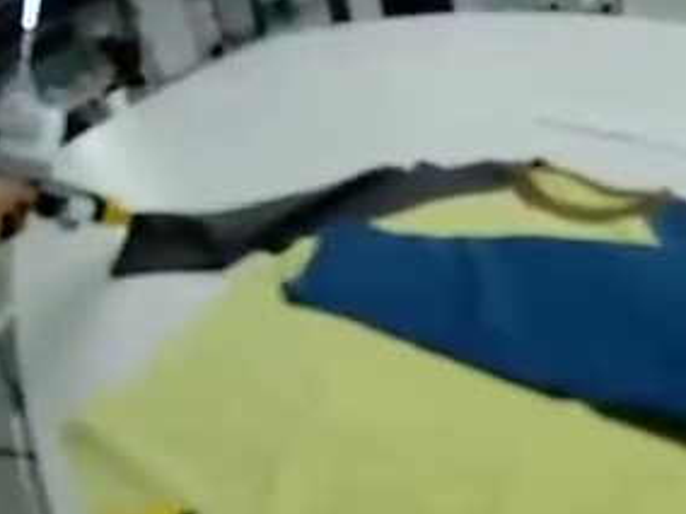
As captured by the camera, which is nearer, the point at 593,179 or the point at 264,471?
the point at 264,471

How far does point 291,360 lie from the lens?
32.1 cm

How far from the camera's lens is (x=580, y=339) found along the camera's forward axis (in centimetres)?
25.0

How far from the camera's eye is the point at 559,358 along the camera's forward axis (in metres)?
0.246

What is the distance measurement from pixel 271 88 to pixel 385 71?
0.868ft

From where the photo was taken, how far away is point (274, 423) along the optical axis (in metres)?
0.281

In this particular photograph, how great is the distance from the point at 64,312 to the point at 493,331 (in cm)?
45.4

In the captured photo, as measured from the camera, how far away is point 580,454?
200 millimetres

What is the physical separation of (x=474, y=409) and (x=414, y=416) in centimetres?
3.2

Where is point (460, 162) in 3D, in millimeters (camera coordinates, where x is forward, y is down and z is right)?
(478, -92, 111)

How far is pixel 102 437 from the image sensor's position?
1.045 ft

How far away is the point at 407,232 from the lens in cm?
39.3

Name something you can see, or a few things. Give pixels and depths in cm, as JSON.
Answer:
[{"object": "thin strip", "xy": [660, 141], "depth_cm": 41.1}, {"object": "grey sleeve", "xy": [250, 225], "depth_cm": 50.2}, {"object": "blue panel", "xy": [537, 307], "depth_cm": 28.1}, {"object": "garment", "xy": [407, 510], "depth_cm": 21.0}, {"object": "mustard ribbed collar", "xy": [588, 196], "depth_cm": 35.9}]

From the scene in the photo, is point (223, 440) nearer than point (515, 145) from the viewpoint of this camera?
Yes

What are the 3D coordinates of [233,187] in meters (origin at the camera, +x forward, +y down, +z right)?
(0.605, -0.084, -0.135)

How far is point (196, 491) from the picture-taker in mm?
258

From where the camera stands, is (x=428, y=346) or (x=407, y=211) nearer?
(x=428, y=346)

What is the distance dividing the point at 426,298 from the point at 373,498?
0.141 meters
